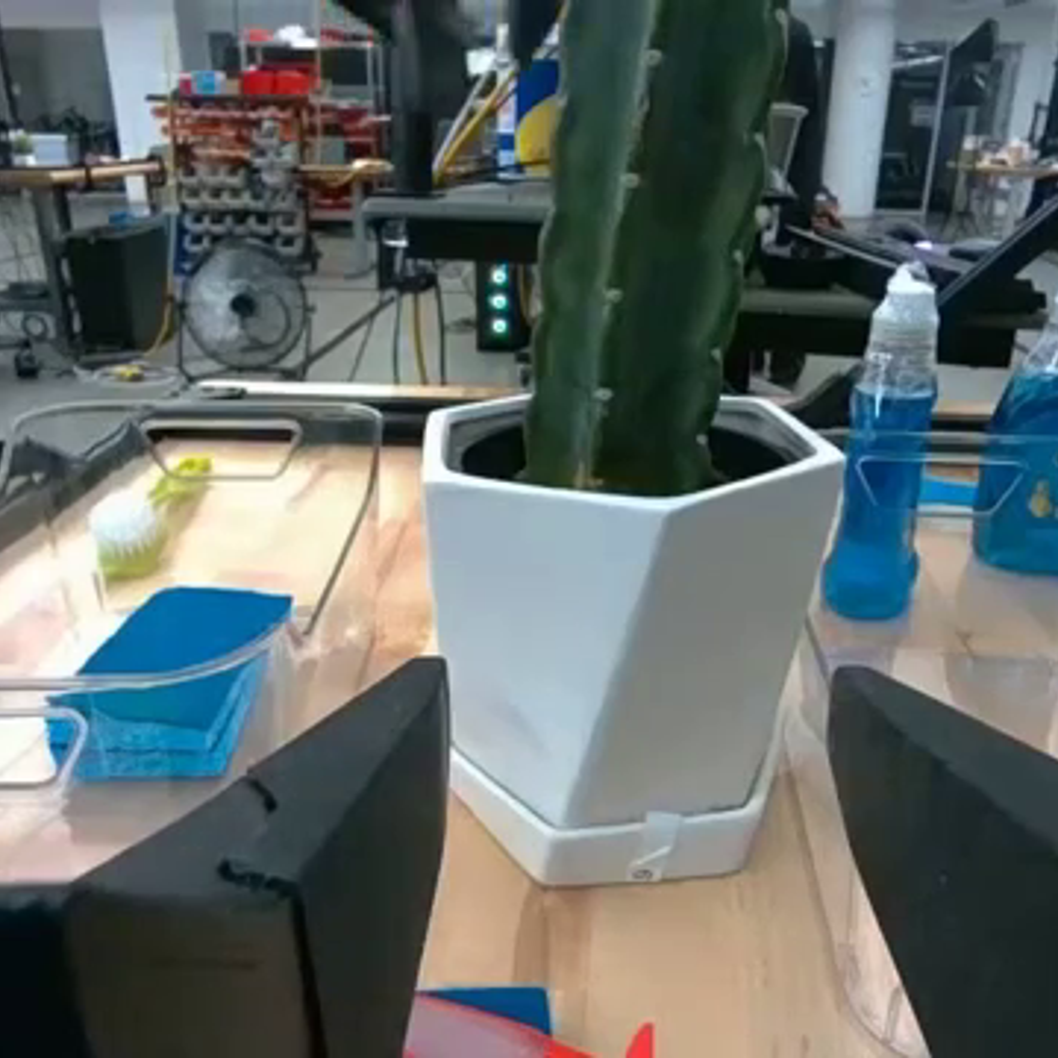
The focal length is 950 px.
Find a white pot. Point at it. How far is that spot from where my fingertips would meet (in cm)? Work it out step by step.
Where the fingertips would meet: at (651, 701), depth ≈ 11.0 cm
White pot: at (615, 636), depth ≈ 28.2 cm
Ahead = object depth - fingertip depth = 28.2 - 11.0 = 17.2 cm
Right of the fingertips ≈ 0.5 cm
Down from the fingertips ≈ 1.1 cm
Distance = √(ahead² + right² + down²) = √(17.2² + 0.5² + 1.1²) = 17.2 cm
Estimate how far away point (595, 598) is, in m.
0.28
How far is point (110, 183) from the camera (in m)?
3.41
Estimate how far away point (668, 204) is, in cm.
25.9
